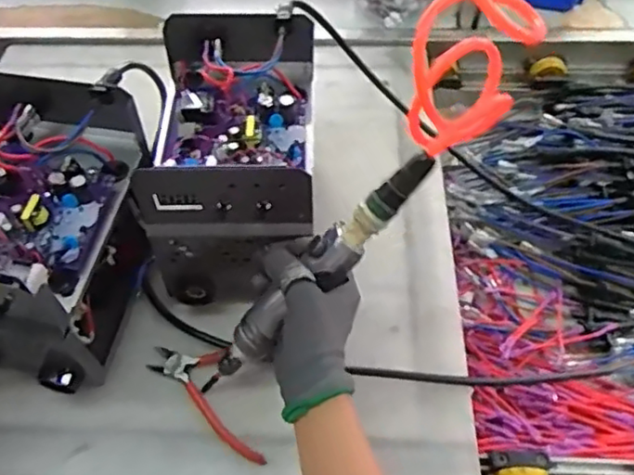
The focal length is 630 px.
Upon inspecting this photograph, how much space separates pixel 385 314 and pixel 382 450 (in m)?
0.137

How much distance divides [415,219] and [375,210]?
231 millimetres

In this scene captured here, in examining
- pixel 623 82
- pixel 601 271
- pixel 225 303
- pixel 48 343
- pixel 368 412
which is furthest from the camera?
pixel 623 82

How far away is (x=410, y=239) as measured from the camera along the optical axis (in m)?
0.707

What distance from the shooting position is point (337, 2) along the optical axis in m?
0.961

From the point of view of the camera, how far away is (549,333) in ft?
2.328

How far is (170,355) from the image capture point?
0.621 meters

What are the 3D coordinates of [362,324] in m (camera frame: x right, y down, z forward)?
(0.046, 0.090, 0.653)

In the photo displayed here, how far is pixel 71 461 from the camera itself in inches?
22.69

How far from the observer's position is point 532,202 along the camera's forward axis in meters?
0.797

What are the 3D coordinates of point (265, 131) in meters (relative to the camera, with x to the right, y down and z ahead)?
(-0.048, -0.100, 0.589)

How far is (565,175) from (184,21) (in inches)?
19.65

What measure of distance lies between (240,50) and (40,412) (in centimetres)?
40.9

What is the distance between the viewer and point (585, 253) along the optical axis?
760 mm

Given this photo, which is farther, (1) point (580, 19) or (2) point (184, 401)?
(1) point (580, 19)

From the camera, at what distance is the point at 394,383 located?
60.4 cm

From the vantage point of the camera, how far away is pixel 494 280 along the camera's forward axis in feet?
2.491

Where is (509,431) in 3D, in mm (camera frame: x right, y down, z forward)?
(189, 192, 634)

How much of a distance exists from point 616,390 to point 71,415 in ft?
1.806

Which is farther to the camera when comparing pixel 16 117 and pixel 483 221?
pixel 483 221

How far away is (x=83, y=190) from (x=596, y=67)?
73.0cm

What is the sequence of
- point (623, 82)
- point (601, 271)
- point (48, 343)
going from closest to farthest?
1. point (48, 343)
2. point (601, 271)
3. point (623, 82)

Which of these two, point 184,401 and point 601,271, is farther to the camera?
point 601,271
